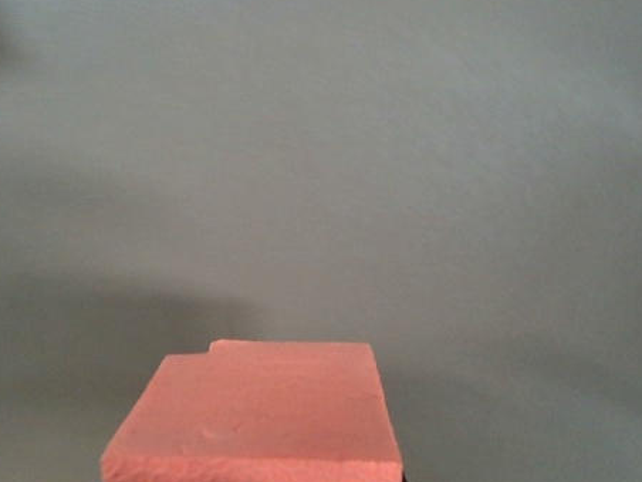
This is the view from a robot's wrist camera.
Query: If I'm looking through this camera, how far away is point x=617, y=115? A rough figure will do.
Result: 257 mm
Query: If I'm looking through this camera, how far away is point x=185, y=302? A rough figure will do.
Result: 253 mm
Query: If I'm looking through this camera, how far away is point x=345, y=191? A rough figure will do.
Result: 251 mm
Query: If I'm looking through this camera, how far away is point x=2, y=148? A rough figure will do.
Result: 236 mm
